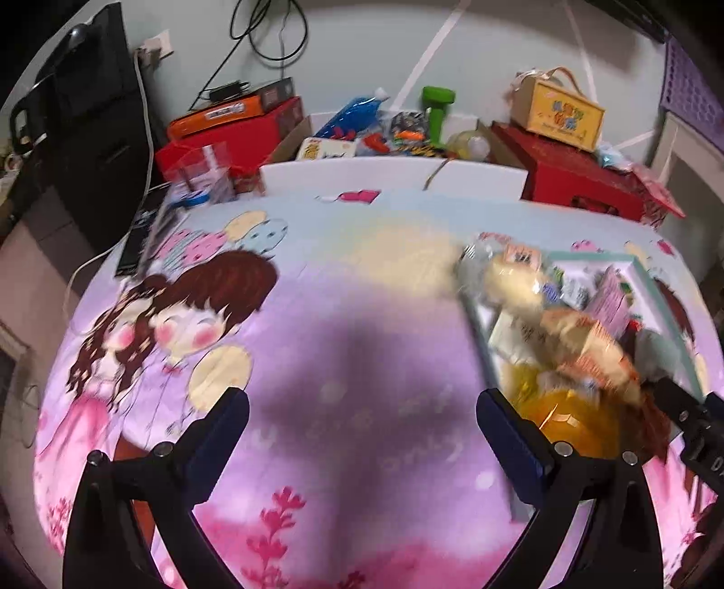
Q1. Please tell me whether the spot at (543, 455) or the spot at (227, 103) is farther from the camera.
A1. the spot at (227, 103)

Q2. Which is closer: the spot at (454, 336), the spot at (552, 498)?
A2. the spot at (552, 498)

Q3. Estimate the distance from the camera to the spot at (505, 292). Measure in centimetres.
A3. approximately 19.3 centimetres

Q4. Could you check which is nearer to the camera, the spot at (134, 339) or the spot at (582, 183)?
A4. the spot at (134, 339)

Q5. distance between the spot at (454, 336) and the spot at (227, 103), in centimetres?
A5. approximately 56.2 centimetres

